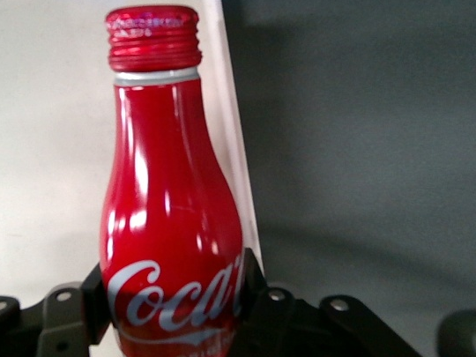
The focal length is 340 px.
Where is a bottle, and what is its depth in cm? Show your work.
Position in the image: (171, 238)
Opposite edges: (110, 181), (226, 181)
Size in the image = 226 − 110 = 116 px
True size ≈ 3.6 cm
Depth = focal length × true size ÷ size in the image = 340 × 3.6 ÷ 116 = 10.6 cm
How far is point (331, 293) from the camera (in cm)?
17.0
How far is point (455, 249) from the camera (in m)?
0.150
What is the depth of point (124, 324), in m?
0.108
